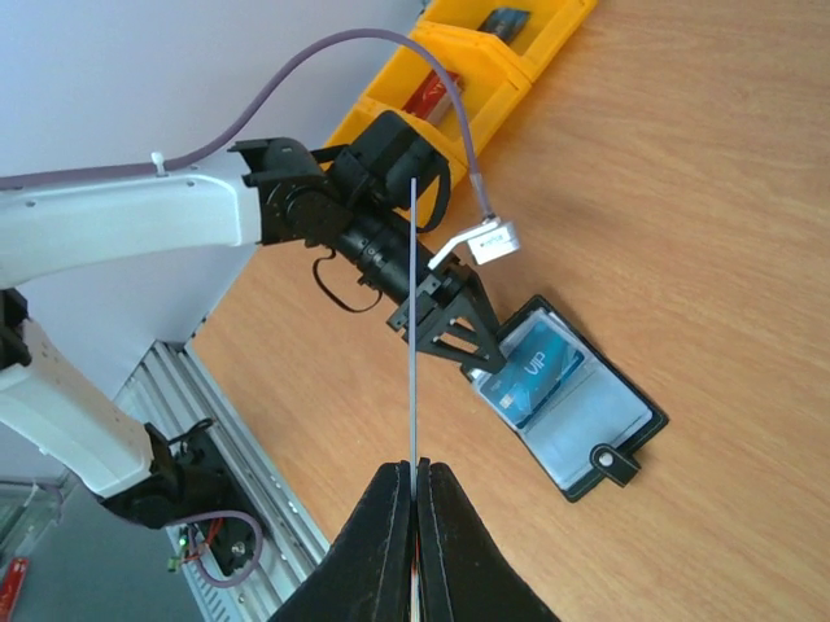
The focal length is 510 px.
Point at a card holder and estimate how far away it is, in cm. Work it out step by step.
Position in the image: (584, 420)
Edge pixels: (525, 443), (609, 360)
Size in pixels = √((609 − 525)² + (443 − 360)²) = 118 px
Physical size ≈ 10.2 cm
Depth = focal length × physical size / size in pixels = 510 × 10.2 / 118 = 44.1 cm
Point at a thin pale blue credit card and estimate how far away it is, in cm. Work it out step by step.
Position in the image: (542, 359)
Edge pixels: (498, 410), (563, 338)
Size in pixels = √((563 − 498)² + (410 − 338)²) = 97 px
Physical size ≈ 8.8 cm
Depth = focal length × physical size / size in pixels = 510 × 8.8 / 97 = 46.3 cm
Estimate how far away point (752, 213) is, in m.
0.426
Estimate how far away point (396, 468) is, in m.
0.087
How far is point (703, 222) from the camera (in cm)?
44.5
